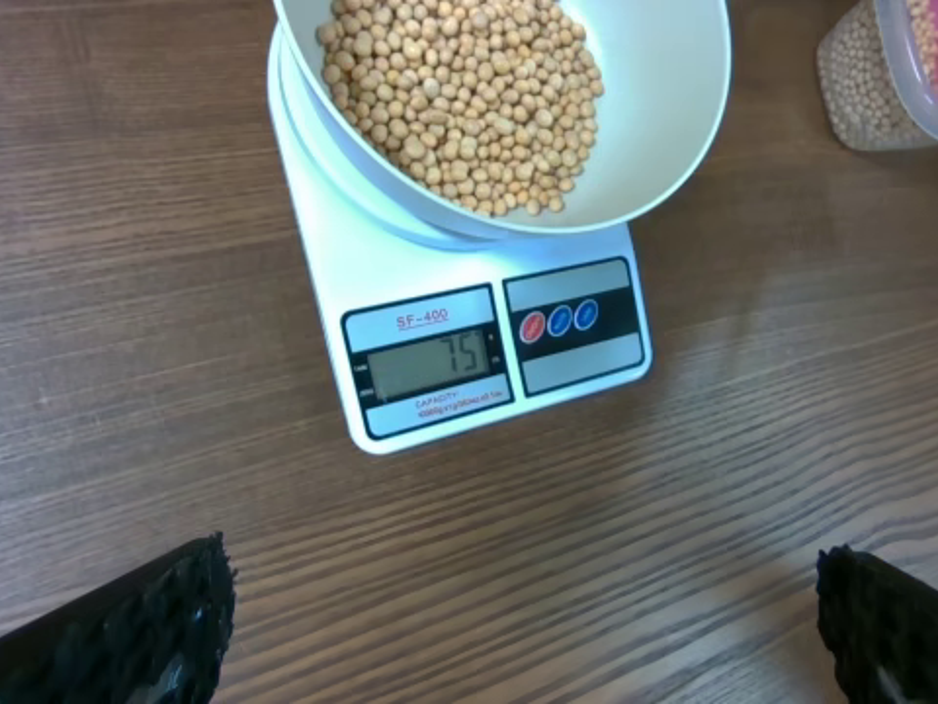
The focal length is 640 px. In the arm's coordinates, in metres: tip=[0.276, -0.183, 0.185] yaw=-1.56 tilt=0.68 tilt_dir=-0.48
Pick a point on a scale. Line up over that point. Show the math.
Scale: pixel (485, 329)
Spot straight below the gripper: (375, 483)
Error right in the picture ≈ 0.043 m
Error up in the picture ≈ 0.069 m
Picture right, in the arm's axes = (cos(yaw), sin(yaw)) = (cos(-1.56), sin(-1.56)) = (0.011, -1.000)
Picture up, in the arm's axes = (-sin(yaw), cos(yaw)) = (1.000, 0.011)
Move = error right × picture right + error up × picture up = 0.043 × (0.011, -1.000) + 0.069 × (1.000, 0.011) = (0.069, -0.042) m
Target = tip + move = (0.276, -0.183) + (0.069, -0.042) = (0.345, -0.225) m
Distance to move = √(0.069² + (-0.042)²) = 0.081 m
Lined up before the move (within 0.02 m)? 0.081 ≥ 0.02, so no
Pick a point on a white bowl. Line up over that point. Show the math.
White bowl: pixel (659, 40)
Spot straight below the gripper: (375, 483)
Error right in the picture ≈ 0.100 m
Error up in the picture ≈ 0.190 m
Picture right, in the arm's axes = (cos(yaw), sin(yaw)) = (cos(-1.56), sin(-1.56)) = (0.011, -1.000)
Picture up, in the arm's axes = (-sin(yaw), cos(yaw)) = (1.000, 0.011)
Move = error right × picture right + error up × picture up = 0.100 × (0.011, -1.000) + 0.190 × (1.000, 0.011) = (0.191, -0.098) m
Target = tip + move = (0.276, -0.183) + (0.191, -0.098) = (0.467, -0.281) m
Distance to move = √(0.191² + (-0.098)²) = 0.215 m
Lined up before the move (within 0.02 m)? 0.215 ≥ 0.02, so no
